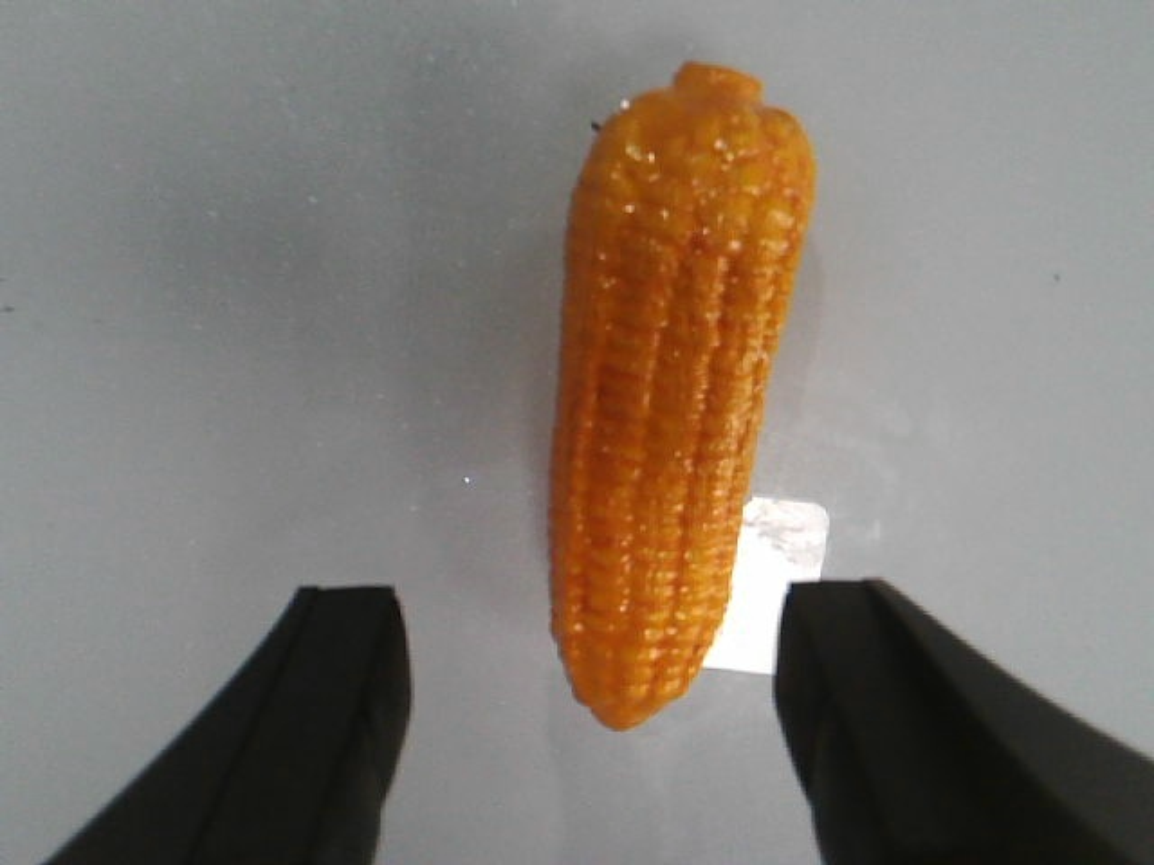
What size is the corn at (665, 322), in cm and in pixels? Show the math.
True size ≈ 12.9 cm
Edge pixels: (585, 704), (720, 67)
Size in pixels = √((720 − 585)² + (704 − 67)²) = 651 px
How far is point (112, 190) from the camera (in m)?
0.200
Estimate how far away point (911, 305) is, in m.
0.201
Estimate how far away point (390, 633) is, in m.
0.106
